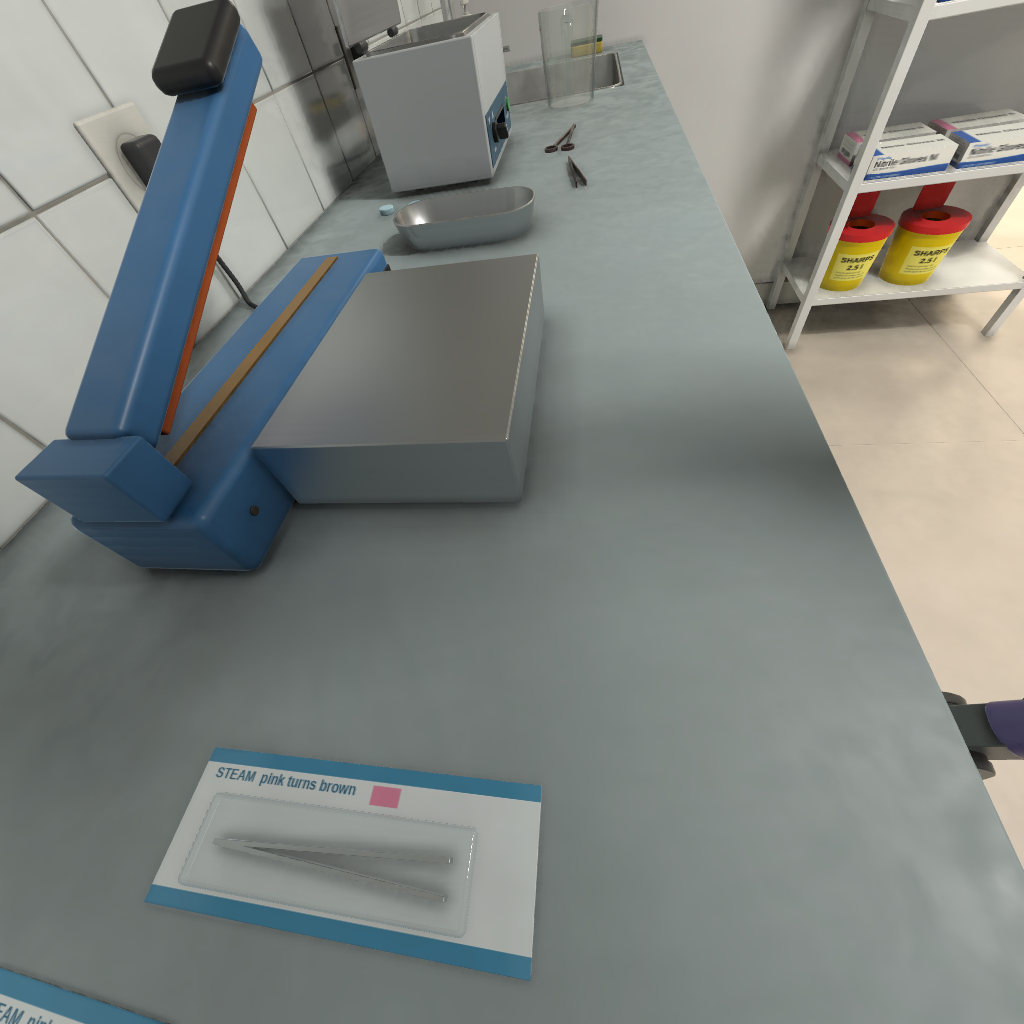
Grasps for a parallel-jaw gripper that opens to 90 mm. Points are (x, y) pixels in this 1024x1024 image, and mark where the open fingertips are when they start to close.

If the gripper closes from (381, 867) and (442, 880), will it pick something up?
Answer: No

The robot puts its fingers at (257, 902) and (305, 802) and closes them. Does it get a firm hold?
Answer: Yes

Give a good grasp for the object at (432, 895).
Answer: [[312, 909], [340, 813]]

